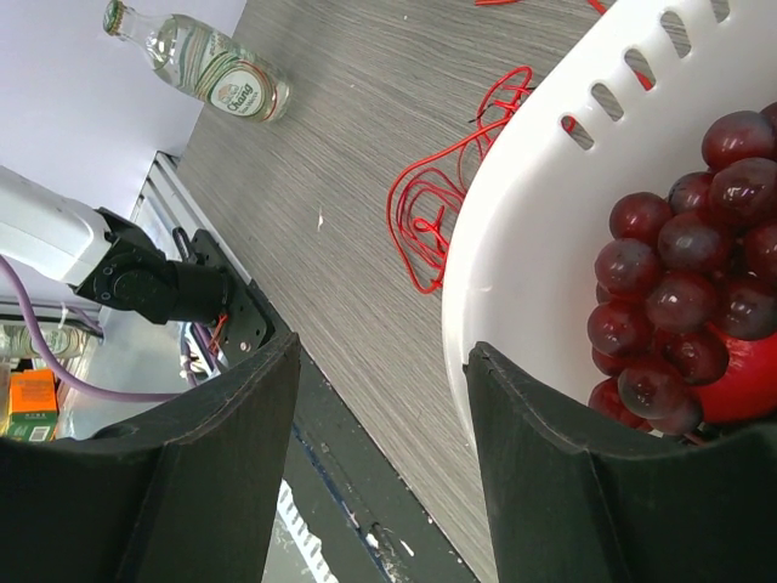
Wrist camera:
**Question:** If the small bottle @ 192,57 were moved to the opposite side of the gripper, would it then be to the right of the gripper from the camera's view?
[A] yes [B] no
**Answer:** A

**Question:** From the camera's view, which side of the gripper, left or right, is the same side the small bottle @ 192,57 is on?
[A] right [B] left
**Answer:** B

